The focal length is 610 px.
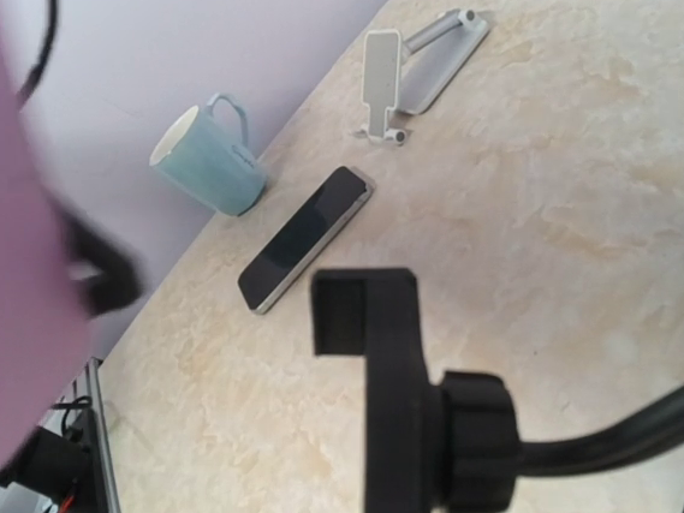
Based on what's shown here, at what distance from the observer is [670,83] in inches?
13.02

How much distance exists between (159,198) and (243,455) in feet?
1.415

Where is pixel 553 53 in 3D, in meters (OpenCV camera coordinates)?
(0.158, -0.152, 0.433)

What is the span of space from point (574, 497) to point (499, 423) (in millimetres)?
168

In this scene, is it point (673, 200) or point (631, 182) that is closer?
point (673, 200)

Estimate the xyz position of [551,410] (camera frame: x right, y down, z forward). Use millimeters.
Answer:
(97, 71, 271)

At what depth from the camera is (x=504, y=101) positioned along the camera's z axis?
0.442 m

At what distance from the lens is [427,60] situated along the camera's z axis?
22.00 inches

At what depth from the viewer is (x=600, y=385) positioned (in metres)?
0.260

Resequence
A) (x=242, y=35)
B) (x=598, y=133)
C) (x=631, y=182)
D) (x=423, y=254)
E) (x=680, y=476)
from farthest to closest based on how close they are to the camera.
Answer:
(x=242, y=35) > (x=423, y=254) > (x=598, y=133) > (x=631, y=182) > (x=680, y=476)

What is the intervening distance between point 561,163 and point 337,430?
0.701ft

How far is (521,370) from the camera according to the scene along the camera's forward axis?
0.297 meters

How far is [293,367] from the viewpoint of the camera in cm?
44.0

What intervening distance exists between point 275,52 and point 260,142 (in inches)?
4.67

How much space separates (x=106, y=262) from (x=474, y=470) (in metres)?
0.129

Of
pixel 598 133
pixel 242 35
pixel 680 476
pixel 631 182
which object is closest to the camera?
pixel 680 476

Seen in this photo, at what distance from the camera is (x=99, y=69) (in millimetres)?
681

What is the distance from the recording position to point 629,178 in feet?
1.035

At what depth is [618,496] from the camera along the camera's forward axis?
0.225 metres

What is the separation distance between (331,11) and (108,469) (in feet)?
2.012

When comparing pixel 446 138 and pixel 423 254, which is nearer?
pixel 423 254

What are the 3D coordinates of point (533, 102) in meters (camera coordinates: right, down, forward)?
(0.135, -0.109, 0.416)

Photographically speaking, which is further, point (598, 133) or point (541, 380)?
point (598, 133)
